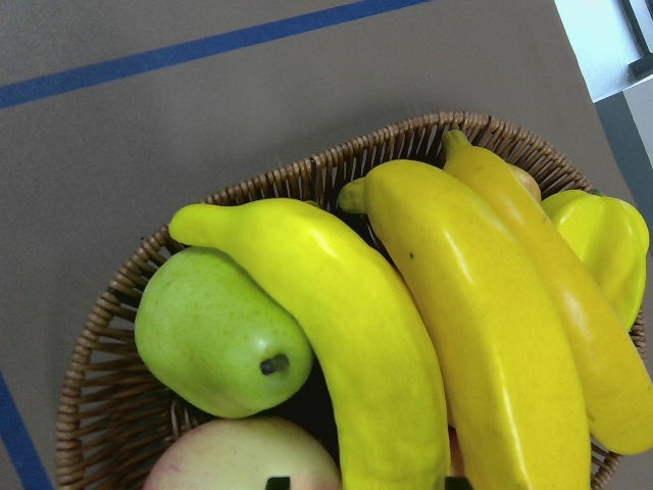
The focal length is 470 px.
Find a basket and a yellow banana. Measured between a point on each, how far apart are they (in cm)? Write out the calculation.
Basket: pixel (118, 418), depth ≈ 19.5 cm
Yellow banana: pixel (474, 283), depth ≈ 14.7 cm
Gap across the image ≈ 14.5 cm
Depth gap = 19.5 − 14.7 = 4.8 cm
Distance = √(gap across the image² + depth gap²) = √(14.5² + 4.8²) = 15.3 cm
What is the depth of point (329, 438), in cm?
18.3
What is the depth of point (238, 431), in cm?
17.3
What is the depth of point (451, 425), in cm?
15.7
